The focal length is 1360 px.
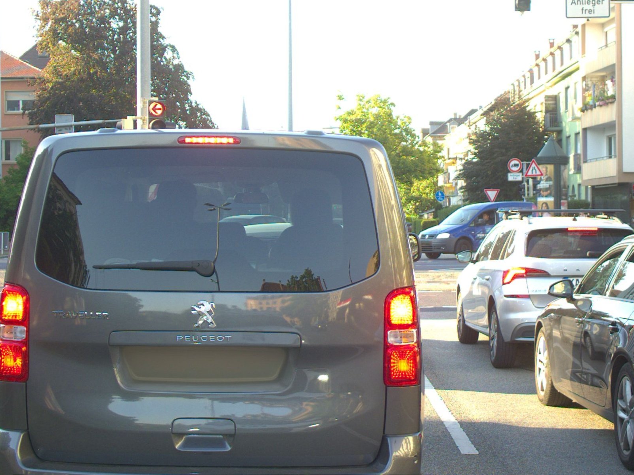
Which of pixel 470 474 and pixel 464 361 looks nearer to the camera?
pixel 470 474

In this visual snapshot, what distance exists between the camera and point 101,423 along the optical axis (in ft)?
18.0

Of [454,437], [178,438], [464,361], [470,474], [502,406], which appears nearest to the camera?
[178,438]

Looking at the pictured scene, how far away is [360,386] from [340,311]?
1.04ft

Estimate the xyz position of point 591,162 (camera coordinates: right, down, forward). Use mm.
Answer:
(15094, -4123, 74836)

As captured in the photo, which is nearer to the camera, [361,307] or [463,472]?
[361,307]

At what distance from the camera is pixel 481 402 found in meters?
11.3

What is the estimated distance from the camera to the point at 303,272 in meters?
5.57

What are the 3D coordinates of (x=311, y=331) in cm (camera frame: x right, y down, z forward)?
(-2, 38, 550)

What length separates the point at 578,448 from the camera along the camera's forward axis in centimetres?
919

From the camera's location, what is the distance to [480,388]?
40.4 feet

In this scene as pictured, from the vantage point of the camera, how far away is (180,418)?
5.51 m

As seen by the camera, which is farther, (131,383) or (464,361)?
(464,361)

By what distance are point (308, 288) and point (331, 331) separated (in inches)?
7.7

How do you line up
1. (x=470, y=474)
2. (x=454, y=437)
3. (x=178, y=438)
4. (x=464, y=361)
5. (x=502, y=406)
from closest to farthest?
(x=178, y=438) < (x=470, y=474) < (x=454, y=437) < (x=502, y=406) < (x=464, y=361)

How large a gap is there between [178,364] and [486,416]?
17.8ft

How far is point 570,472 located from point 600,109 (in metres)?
65.6

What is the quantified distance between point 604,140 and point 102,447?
230ft

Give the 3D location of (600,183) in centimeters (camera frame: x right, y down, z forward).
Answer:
(1507, -285, 7231)

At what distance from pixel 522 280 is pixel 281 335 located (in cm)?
822

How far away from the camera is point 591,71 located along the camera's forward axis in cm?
7805

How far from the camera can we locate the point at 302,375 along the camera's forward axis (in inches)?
218

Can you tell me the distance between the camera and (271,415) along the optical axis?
548cm
